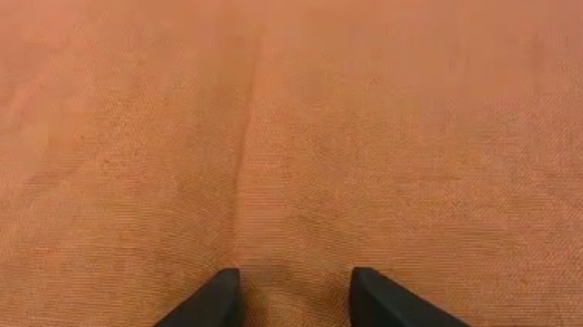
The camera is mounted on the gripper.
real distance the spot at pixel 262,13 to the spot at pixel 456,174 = 2.9 inches
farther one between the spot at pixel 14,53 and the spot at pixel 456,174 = the spot at pixel 14,53
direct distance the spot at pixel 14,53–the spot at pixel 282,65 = 3.3 inches
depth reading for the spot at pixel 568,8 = 5.7 inches
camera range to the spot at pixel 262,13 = 6.0 inches
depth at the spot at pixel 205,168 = 5.1 inches
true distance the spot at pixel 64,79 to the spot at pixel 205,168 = 2.1 inches
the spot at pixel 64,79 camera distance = 5.7 inches
